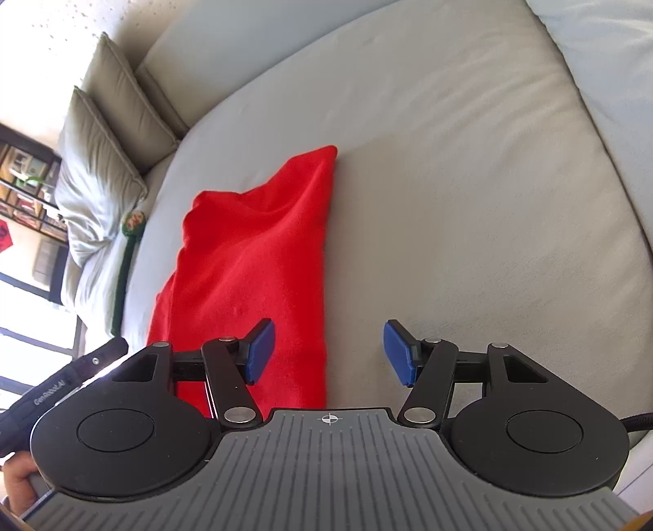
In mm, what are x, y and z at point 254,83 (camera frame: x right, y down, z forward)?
(-155, -340, 504)

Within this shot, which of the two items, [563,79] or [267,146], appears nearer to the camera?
[563,79]

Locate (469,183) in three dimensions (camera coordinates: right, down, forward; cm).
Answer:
(9.2, -5.2, 18.9)

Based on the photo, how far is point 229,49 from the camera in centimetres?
51.4

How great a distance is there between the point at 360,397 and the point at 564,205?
17.3 centimetres

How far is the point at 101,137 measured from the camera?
0.631 metres

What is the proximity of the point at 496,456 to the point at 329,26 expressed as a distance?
0.589m

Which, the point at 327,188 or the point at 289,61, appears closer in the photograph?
the point at 327,188

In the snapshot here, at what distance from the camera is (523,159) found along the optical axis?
17.0 centimetres

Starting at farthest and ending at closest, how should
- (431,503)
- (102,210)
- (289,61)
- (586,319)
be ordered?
1. (102,210)
2. (289,61)
3. (586,319)
4. (431,503)

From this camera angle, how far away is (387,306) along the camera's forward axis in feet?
0.627

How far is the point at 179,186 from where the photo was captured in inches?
21.02

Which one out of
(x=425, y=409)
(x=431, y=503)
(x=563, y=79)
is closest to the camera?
(x=431, y=503)

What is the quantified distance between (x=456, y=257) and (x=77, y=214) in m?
1.353

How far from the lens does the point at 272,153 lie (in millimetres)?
354

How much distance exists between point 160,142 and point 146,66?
240 mm

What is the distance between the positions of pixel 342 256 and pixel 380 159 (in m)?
0.089

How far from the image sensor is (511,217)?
16.4 centimetres

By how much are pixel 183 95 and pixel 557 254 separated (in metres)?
0.849

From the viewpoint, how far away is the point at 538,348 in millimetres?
130

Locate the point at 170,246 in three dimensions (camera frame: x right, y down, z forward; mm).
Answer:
(-262, -21, 438)

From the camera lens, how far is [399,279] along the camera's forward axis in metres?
0.195

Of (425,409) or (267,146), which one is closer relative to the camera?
(425,409)
